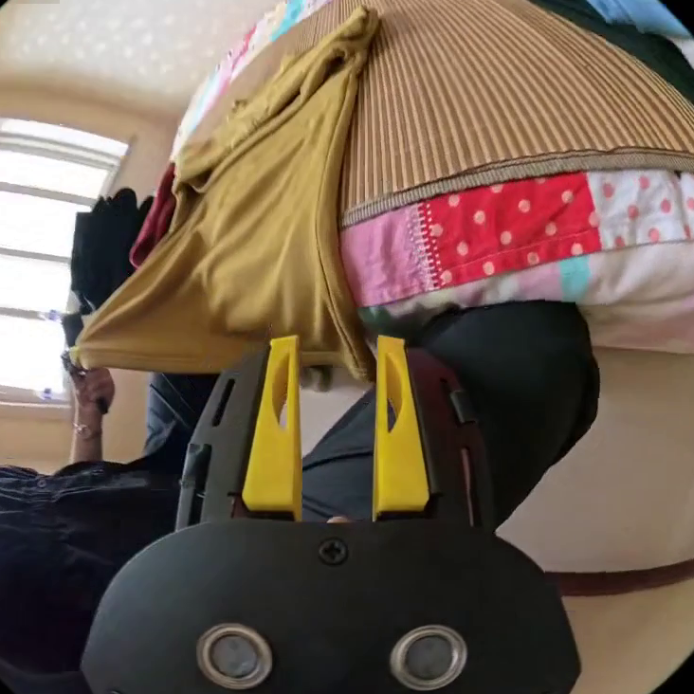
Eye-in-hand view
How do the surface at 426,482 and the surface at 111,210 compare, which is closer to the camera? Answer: The surface at 426,482
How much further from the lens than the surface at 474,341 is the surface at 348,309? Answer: 0.052 meters
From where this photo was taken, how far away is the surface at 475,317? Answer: 0.174 meters
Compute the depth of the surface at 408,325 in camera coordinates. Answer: 0.217 meters
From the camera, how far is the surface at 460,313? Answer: 0.187 meters
